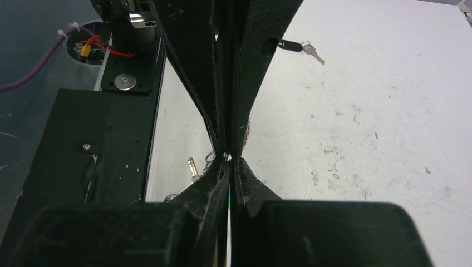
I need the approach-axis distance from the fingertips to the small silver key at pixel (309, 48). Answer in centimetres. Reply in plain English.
Moving straight along its axis, the tool tip reaches the level of the small silver key at pixel (309, 48) after 33.4 cm.

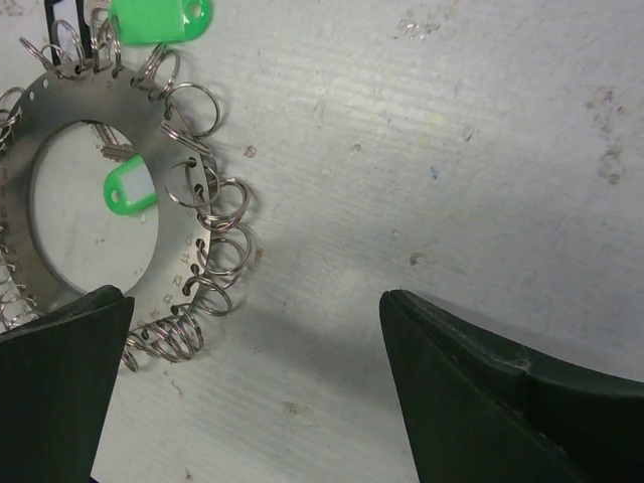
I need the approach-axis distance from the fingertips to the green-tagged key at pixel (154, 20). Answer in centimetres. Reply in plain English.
Moving straight along its axis, the tool tip reaches the level of the green-tagged key at pixel (154, 20) after 11.0 cm.

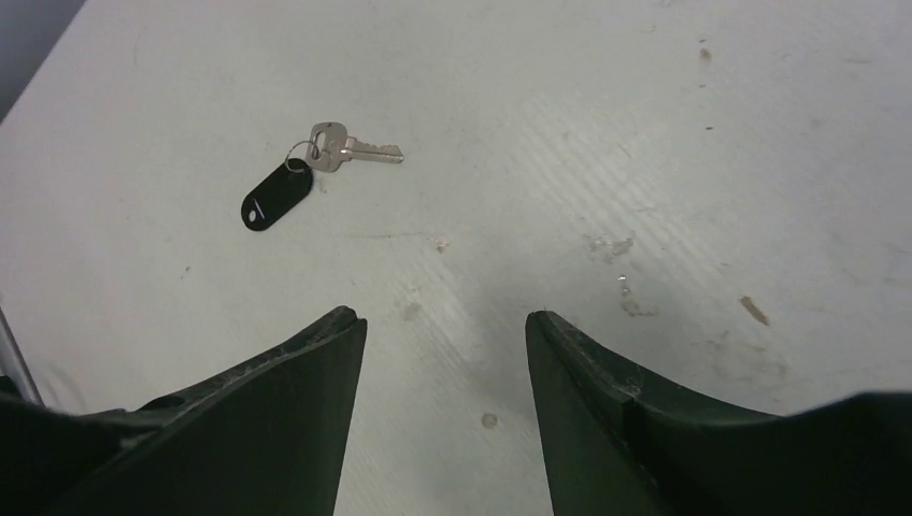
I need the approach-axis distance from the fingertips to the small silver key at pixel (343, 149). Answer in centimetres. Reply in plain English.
Moving straight along its axis, the tool tip reaches the level of the small silver key at pixel (343, 149) after 10.4 cm.

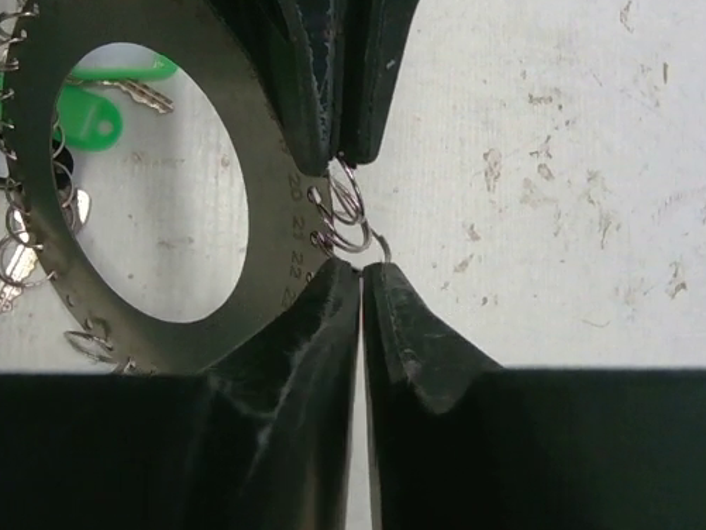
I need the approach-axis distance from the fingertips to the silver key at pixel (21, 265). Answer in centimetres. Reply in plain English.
Moving straight along its axis, the tool tip reaches the level of the silver key at pixel (21, 265) after 4.3 cm.

